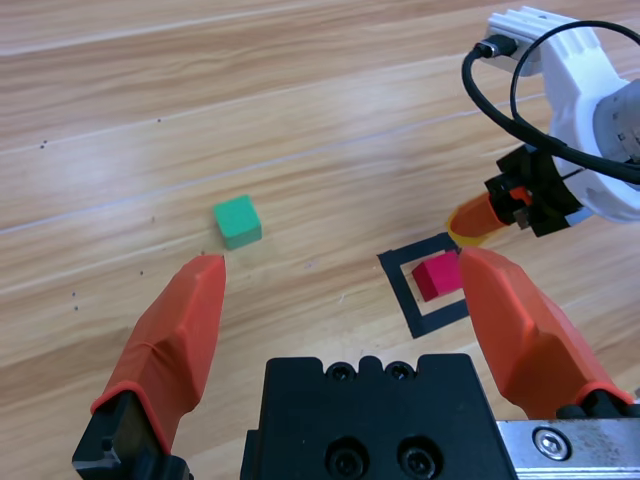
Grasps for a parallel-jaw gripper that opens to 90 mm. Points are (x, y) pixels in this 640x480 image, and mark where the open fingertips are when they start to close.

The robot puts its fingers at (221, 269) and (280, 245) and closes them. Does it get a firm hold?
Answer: No

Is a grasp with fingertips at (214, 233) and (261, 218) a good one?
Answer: Yes

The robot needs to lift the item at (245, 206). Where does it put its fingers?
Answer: [[211, 237], [264, 217]]

